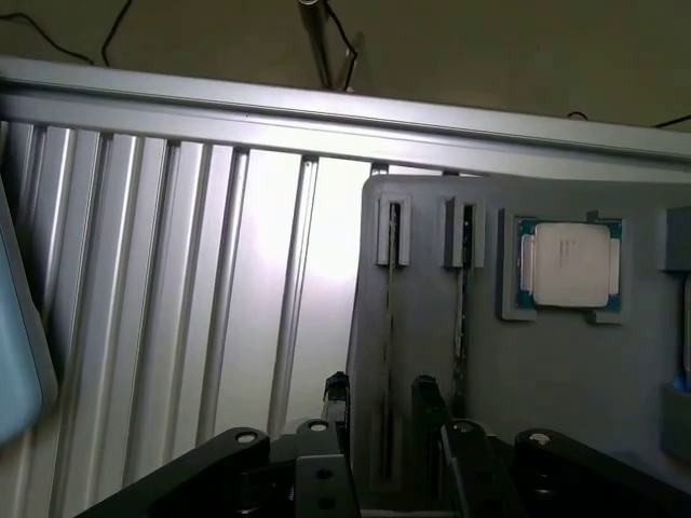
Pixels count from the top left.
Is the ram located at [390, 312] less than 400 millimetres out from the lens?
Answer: yep
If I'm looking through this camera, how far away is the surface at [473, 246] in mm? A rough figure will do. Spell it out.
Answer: two hundred three millimetres
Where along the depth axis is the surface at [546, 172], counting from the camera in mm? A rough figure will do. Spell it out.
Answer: two hundred thirty-one millimetres
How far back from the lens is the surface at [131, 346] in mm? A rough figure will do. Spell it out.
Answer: two hundred thirty-seven millimetres
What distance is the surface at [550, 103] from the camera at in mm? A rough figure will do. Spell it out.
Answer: one thousand sixty-eight millimetres
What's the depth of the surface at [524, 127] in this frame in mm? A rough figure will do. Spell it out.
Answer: two hundred thirty-one millimetres
